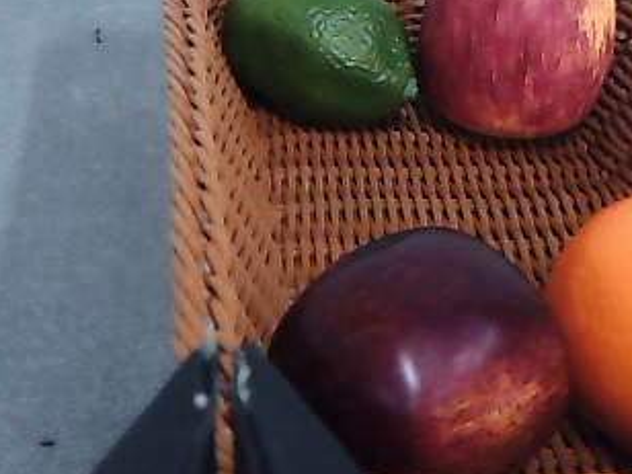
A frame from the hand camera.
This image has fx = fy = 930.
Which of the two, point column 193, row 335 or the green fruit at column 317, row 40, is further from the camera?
The green fruit at column 317, row 40, I'd say.

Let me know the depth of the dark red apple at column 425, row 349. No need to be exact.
20 centimeters, roughly.

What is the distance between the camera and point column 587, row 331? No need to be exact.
23 centimeters.

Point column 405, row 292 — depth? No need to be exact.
Depth: 21 centimeters.

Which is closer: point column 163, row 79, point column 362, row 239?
Point column 362, row 239 is the nearer one.

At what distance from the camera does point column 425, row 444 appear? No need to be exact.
About 20 centimeters from the camera.

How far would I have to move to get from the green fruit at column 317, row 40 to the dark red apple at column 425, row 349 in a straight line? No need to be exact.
I'd say 17 centimeters.

